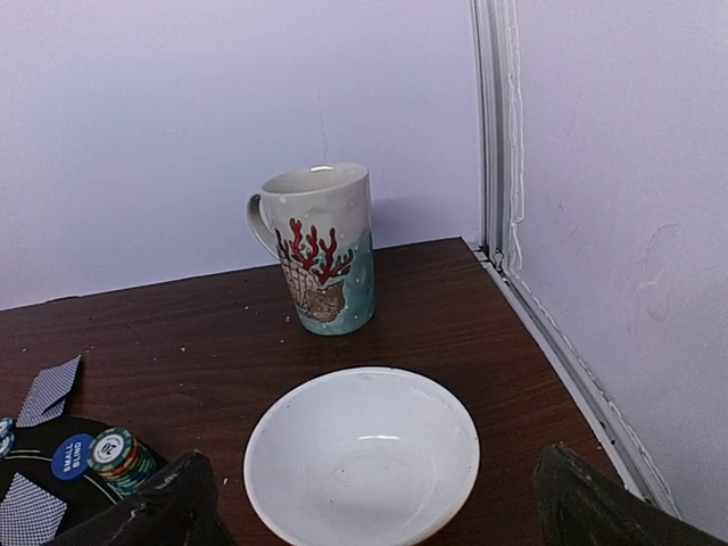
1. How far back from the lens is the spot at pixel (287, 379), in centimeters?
The depth is 30.5 cm.
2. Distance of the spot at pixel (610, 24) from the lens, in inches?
8.0 in.
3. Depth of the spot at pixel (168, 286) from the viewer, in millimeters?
480 mm, roughly.
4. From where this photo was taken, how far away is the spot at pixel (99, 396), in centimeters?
The depth is 29.4 cm.
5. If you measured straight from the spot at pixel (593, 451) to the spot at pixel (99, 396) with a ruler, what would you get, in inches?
Close to 16.3 in.
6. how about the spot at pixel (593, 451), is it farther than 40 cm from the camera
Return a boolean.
false
